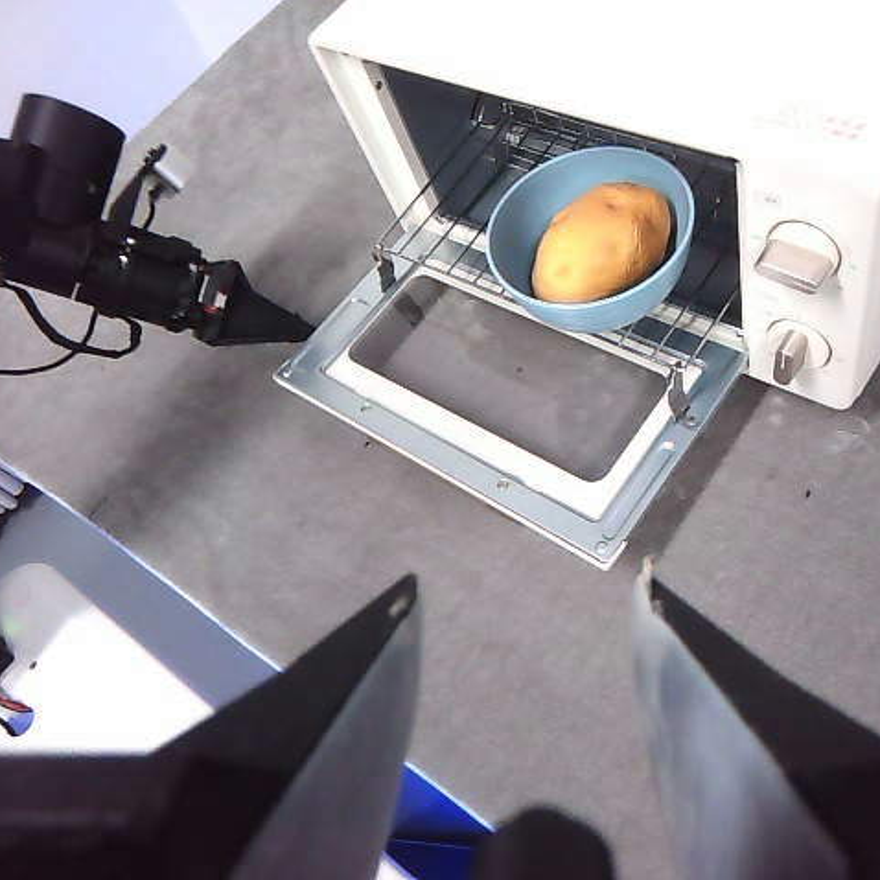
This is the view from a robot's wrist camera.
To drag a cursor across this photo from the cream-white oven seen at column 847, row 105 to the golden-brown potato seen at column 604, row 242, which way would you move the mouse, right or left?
Left
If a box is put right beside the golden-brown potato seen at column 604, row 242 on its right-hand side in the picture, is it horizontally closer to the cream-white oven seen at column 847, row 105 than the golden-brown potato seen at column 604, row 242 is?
Yes
